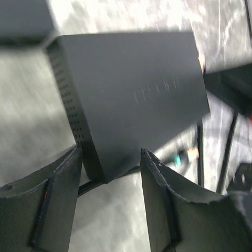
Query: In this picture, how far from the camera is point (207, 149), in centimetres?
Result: 27.9 centimeters.
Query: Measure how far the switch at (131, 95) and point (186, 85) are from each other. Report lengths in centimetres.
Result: 8.0 centimeters.
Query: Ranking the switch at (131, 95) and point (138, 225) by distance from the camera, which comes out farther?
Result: Point (138, 225).
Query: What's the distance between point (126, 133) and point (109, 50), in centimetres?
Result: 6.1 centimeters.
